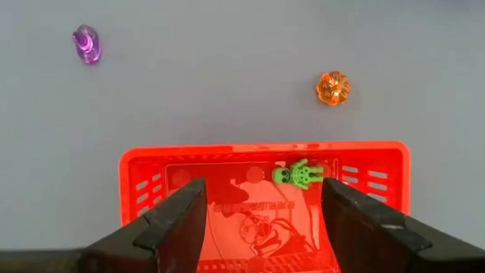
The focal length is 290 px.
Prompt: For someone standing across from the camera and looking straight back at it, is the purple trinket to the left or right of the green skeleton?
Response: Right.

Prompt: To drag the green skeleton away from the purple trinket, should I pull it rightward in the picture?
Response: Yes.

